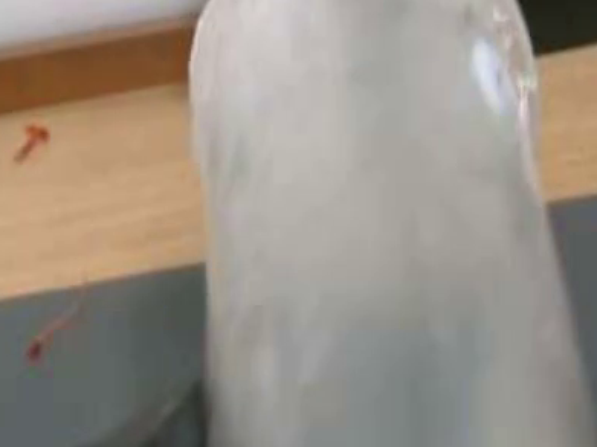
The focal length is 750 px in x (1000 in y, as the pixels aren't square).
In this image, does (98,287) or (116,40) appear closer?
(98,287)

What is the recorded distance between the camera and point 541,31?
1.221 ft

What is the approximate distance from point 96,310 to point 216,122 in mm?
107

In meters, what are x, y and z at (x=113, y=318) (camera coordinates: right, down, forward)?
(-0.059, 0.023, 0.242)

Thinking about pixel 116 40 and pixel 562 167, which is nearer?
pixel 562 167

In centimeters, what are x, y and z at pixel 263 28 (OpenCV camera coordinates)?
(-0.7, -2.9, 15.7)

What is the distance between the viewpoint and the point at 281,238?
4.97 inches

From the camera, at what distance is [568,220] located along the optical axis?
252mm

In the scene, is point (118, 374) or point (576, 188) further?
point (576, 188)

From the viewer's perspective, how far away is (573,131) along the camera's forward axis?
12.10 inches

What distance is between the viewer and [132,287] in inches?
10.05

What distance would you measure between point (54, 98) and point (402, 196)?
326 millimetres

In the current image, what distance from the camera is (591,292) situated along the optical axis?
0.717ft

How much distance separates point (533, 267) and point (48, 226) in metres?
0.227

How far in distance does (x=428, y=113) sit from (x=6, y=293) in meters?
0.185

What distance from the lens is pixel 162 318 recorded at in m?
0.238

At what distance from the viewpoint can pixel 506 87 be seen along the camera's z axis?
14.8 cm
